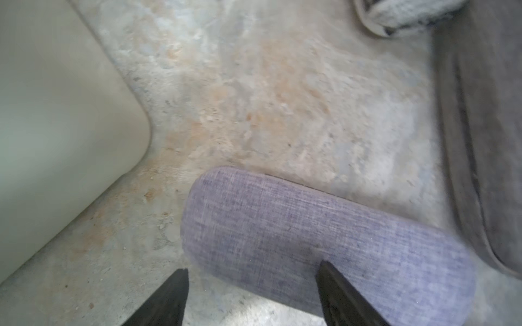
The lateral shift required before the jaws line up with the lilac case @ (324,226) is 3.8 cm to the right.
Viewed through the wrist-mounted camera, the lilac case @ (324,226) is displaced vertically from the gripper's boresight by 1.8 cm up.
The lilac case @ (324,226) has a depth from the camera of 9.9 cm.
